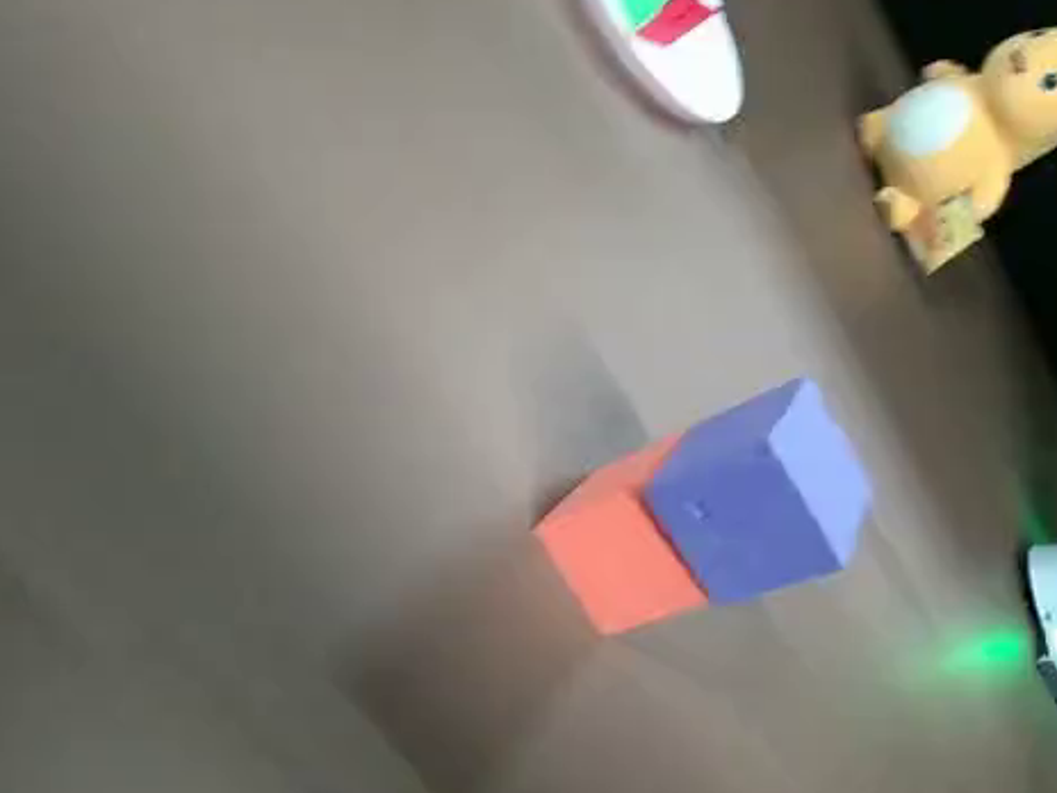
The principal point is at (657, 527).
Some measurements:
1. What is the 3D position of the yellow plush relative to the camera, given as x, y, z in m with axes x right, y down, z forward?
(0.301, -0.393, 0.902)
